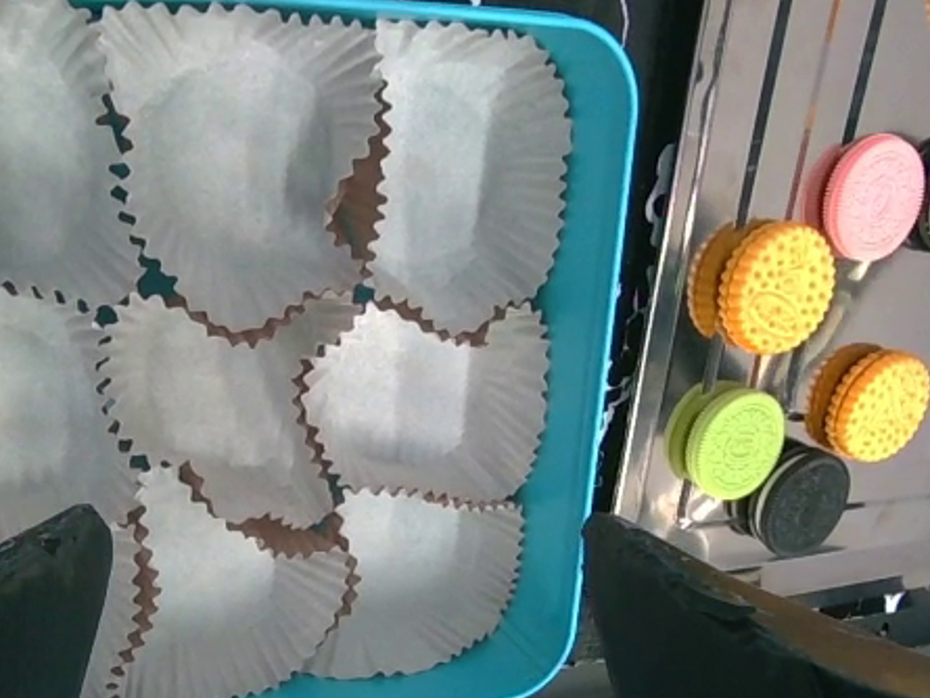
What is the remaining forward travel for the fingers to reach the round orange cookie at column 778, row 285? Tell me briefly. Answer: 14.1 cm in the pointing direction.
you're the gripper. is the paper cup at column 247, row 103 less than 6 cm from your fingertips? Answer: Nope.
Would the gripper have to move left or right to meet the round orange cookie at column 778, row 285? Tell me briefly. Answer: My answer: right.
